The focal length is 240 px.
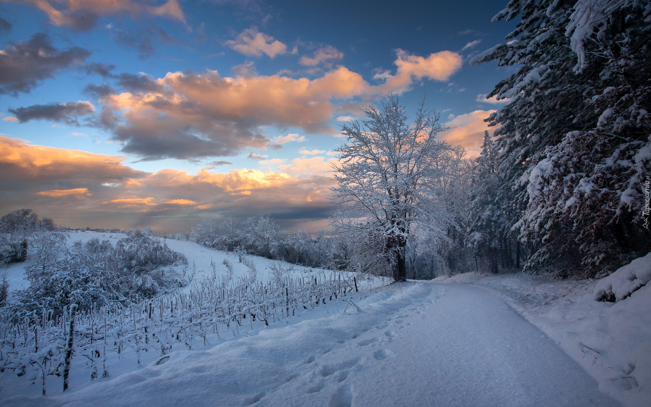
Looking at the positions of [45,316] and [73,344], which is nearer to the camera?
[73,344]

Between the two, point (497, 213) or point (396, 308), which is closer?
point (396, 308)

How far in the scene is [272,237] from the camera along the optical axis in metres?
34.9

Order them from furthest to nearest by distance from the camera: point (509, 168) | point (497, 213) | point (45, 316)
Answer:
point (497, 213), point (509, 168), point (45, 316)

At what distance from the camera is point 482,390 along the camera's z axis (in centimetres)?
270

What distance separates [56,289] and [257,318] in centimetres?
941

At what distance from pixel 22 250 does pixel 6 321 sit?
457 inches

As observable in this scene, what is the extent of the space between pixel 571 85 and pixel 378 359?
10.8 metres

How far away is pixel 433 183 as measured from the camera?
12.5 m

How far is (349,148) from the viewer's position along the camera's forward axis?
1280 centimetres

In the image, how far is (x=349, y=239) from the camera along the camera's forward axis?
40.1ft

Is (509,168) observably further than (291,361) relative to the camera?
Yes

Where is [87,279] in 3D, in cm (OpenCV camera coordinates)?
(-1069, 341, 1080)

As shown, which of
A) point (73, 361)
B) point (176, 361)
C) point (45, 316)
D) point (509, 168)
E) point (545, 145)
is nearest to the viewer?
point (176, 361)

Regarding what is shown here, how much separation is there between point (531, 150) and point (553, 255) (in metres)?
5.64

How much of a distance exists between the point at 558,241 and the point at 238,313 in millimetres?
13236

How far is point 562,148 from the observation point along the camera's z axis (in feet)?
21.3

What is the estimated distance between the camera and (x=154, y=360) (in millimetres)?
4223

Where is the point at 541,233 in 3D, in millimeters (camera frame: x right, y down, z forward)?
(11109, 1545, 12352)

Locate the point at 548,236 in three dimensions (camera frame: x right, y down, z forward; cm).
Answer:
(824, 123, 885)

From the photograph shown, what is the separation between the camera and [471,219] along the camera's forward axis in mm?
22312

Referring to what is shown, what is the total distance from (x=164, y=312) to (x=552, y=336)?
9.82 metres

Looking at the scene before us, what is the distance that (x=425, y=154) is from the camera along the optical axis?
40.6 ft
